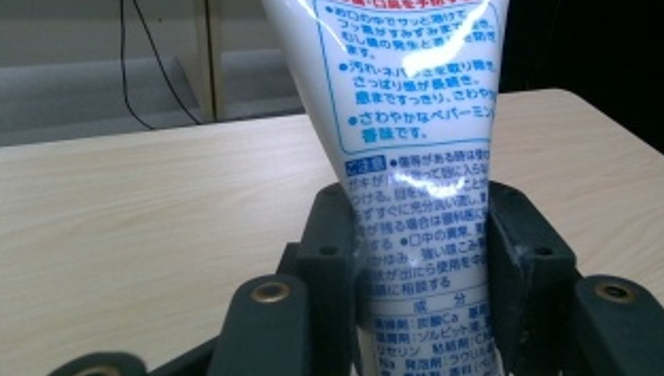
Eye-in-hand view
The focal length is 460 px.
Estimate the distance between the camera and the surface at (136, 9).
=> 120.2 centimeters.
Depth of the surface at (185, 171) from the viewer?
=> 38.3 centimeters.
what depth is the surface at (3, 219) at
=> 32.8 centimeters.
From the camera, how far is the surface at (486, 32)?
=> 9.1 centimeters.
Estimate the true distance between the surface at (185, 171) and the surface at (3, 219).
=> 12.2 centimeters.
Let me know whether the surface at (578, 304) is farther from the camera than 20 centimeters.
=> No.
which of the surface at (412, 7) and the surface at (119, 217) does the camera see from farther away
=> The surface at (119, 217).
Distance, the surface at (412, 7) to the surface at (578, 304)?
=> 6.3 centimeters.
